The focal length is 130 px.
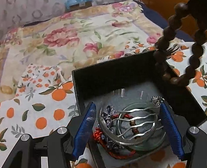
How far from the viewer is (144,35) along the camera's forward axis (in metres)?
0.80

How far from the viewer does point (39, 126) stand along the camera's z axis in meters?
0.19

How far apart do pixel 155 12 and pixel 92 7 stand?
607mm

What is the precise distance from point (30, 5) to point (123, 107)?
194.5cm

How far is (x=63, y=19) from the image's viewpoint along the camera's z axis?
1.06 meters

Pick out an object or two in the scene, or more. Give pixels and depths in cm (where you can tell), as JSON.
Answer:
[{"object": "black open jewelry box", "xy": [106, 74], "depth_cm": 19.2}, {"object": "silver bangle", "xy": [129, 126]}]

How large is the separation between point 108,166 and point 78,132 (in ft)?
0.32

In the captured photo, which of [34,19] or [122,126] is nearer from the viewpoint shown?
[122,126]

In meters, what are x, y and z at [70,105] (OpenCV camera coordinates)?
(-0.054, 0.035, 0.209)

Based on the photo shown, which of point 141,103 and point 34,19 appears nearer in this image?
point 141,103

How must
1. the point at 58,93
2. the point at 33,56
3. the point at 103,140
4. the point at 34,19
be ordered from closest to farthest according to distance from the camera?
the point at 103,140 → the point at 58,93 → the point at 33,56 → the point at 34,19

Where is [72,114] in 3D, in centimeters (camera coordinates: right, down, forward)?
(-4.9, 4.8, 19.9)

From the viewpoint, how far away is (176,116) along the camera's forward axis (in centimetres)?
8.7

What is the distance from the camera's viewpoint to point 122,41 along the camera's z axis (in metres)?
0.76

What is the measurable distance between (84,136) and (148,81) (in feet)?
0.54

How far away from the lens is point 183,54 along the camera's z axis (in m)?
0.25

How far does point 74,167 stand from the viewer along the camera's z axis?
15.1 centimetres

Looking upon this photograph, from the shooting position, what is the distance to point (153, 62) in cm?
19.6
